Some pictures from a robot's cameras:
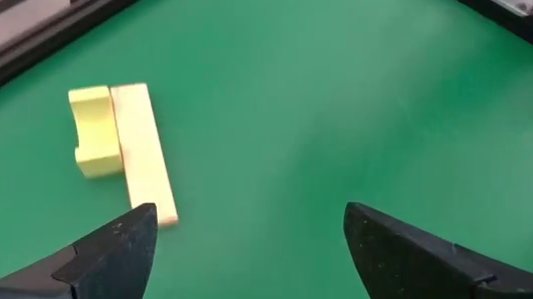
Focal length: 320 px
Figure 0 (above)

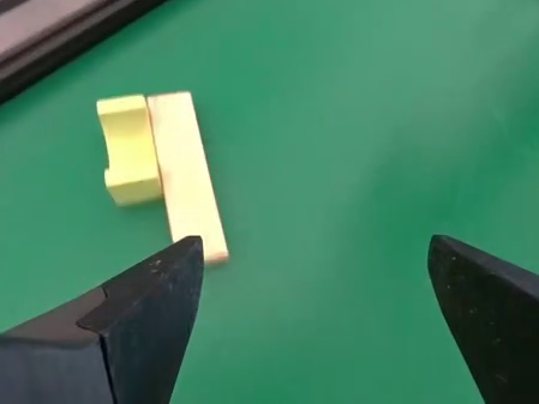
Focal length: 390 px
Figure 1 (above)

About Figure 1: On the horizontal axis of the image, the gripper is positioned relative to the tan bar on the right.
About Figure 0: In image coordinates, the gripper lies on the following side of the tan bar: right.
